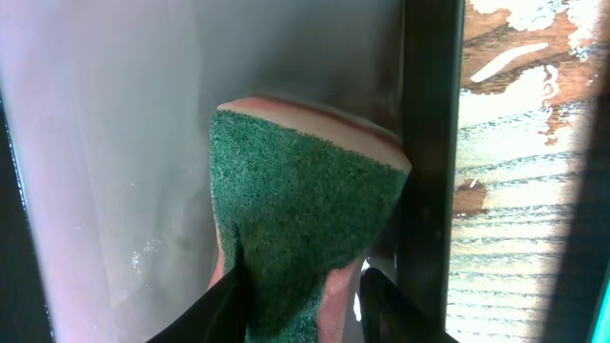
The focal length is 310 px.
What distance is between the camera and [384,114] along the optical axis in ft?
0.321

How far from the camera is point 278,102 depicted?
3.90 inches

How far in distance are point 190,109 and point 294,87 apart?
0.042 m

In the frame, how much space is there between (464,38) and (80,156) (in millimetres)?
155

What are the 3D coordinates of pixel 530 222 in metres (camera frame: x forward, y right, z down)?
(0.095, 0.069, 0.015)

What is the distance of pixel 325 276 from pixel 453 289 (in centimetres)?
5.3

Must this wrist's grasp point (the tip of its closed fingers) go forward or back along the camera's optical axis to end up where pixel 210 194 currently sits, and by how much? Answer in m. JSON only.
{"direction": "forward", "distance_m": 0.026}

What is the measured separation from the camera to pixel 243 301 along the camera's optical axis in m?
0.085

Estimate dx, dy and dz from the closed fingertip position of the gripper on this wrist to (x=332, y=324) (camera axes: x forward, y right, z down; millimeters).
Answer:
(-8, 8, 9)

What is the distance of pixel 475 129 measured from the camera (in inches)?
3.69

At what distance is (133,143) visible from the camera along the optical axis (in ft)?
0.412

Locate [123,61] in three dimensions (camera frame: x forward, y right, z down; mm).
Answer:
(119, -71, -43)

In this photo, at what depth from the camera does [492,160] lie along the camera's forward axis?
0.309 feet

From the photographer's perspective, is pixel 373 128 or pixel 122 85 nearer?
pixel 373 128

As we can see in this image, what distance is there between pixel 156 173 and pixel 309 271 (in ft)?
0.263

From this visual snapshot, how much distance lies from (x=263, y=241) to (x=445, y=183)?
4.9cm

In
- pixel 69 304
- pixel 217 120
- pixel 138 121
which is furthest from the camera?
pixel 69 304

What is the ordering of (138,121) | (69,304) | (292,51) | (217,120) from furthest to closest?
(69,304) > (138,121) > (292,51) > (217,120)

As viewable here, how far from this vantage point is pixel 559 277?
9.6 centimetres

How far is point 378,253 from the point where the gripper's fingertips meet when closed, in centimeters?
2.8

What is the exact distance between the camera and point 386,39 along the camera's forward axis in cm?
9.3

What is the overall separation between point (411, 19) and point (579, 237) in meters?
0.082

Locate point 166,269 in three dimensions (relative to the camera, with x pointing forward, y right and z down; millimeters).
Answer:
(134, -61, 42)

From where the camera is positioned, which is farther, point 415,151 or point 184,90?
point 184,90

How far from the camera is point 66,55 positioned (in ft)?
0.412

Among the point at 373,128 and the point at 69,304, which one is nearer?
the point at 373,128

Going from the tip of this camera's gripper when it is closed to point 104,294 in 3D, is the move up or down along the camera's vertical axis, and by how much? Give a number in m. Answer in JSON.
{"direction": "down", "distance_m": 0.025}
